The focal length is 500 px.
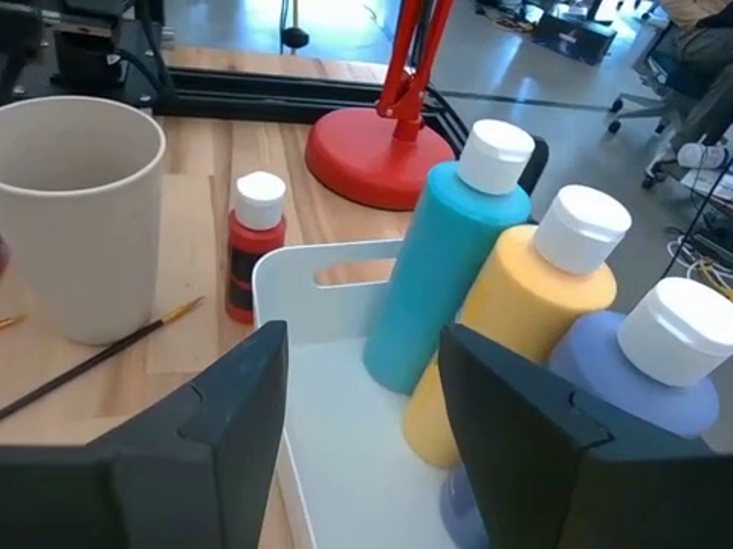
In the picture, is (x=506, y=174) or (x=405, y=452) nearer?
(x=506, y=174)

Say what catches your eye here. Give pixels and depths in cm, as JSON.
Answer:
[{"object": "white tray", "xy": [330, 382], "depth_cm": 30.1}]

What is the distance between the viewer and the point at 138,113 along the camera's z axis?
0.245m

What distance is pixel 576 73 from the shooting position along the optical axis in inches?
142.53

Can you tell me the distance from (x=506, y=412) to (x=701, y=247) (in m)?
2.510

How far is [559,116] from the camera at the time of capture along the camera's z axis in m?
3.007

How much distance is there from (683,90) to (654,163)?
48.1cm

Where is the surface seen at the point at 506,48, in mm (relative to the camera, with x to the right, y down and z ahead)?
(1034, -1691, 3778)

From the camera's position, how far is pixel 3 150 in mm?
226

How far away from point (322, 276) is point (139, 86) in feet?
0.916

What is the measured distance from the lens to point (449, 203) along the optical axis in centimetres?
22.1

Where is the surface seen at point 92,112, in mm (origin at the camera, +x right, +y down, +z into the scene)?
(-144, -86, 248)

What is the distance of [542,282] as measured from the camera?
0.192 meters

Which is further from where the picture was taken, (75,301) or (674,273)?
(674,273)

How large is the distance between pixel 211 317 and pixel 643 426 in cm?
28.6

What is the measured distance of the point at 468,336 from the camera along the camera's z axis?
98mm

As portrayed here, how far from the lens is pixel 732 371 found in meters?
1.688

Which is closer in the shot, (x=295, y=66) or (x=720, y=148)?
(x=295, y=66)
